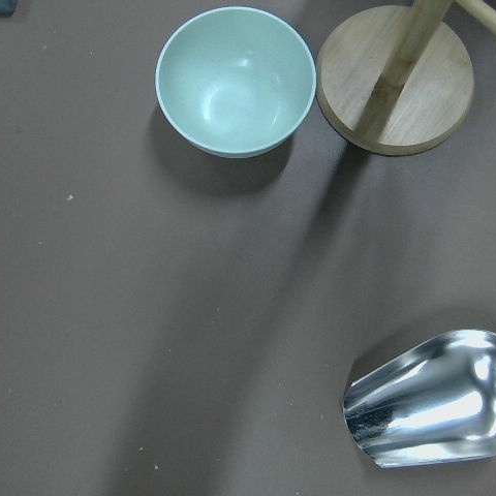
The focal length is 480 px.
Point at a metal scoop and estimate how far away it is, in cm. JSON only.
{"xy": [458, 398], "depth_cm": 38.9}
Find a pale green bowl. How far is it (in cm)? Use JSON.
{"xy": [236, 74], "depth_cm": 44.9}
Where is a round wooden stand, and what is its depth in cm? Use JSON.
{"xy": [405, 121], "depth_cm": 44.3}
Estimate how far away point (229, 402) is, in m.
0.405
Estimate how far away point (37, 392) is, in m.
0.406
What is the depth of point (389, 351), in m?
0.414
